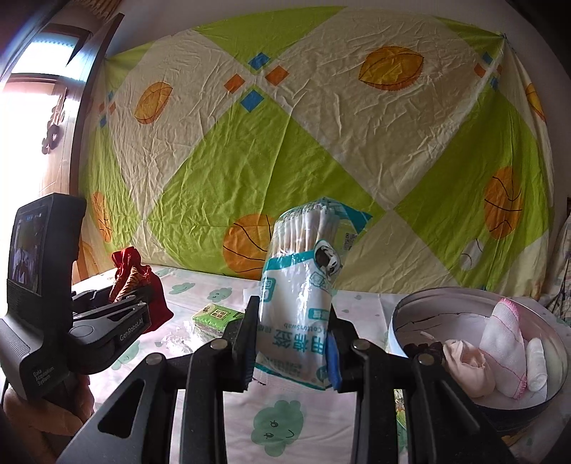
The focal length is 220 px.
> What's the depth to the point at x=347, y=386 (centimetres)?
6.4 centimetres.
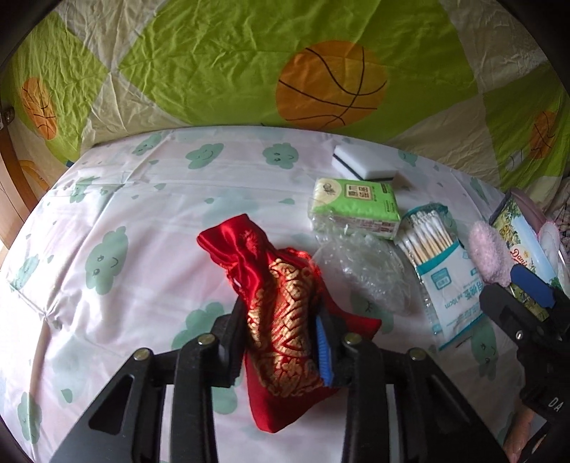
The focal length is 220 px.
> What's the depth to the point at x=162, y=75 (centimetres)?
19.7 centimetres.
